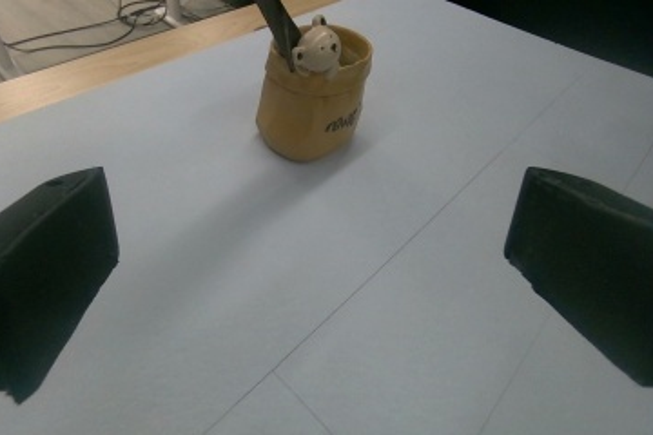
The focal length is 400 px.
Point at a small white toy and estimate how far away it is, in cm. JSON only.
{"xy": [316, 49], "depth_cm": 23.9}
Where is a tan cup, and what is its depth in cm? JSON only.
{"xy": [309, 111], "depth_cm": 27.8}
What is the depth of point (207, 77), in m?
0.388
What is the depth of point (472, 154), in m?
0.338
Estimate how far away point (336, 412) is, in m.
0.196
